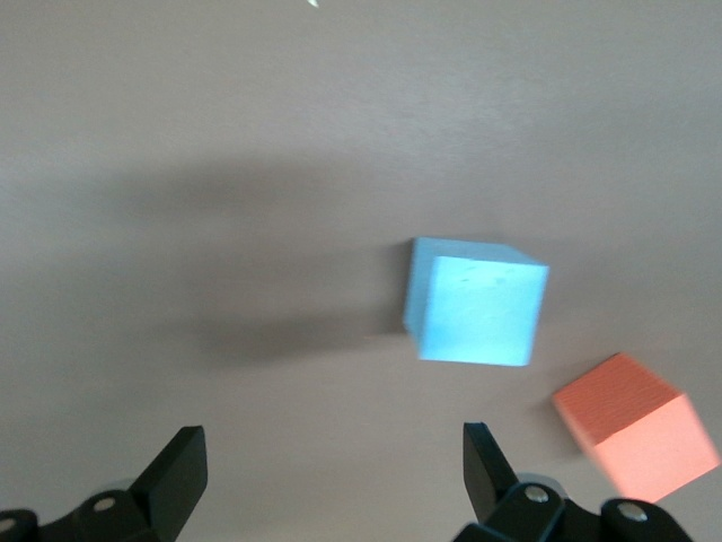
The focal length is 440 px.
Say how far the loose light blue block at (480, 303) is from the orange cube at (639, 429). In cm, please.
Estimated: 13.4 cm.
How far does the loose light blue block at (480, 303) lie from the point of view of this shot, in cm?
I'd say 23.5 cm.
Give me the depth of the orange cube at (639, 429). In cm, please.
Maybe 26.2 cm.
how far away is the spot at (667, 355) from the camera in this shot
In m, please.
0.319 m from the camera.
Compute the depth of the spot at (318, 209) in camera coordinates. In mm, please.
About 272 mm.
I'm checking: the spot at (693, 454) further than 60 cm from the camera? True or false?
False.
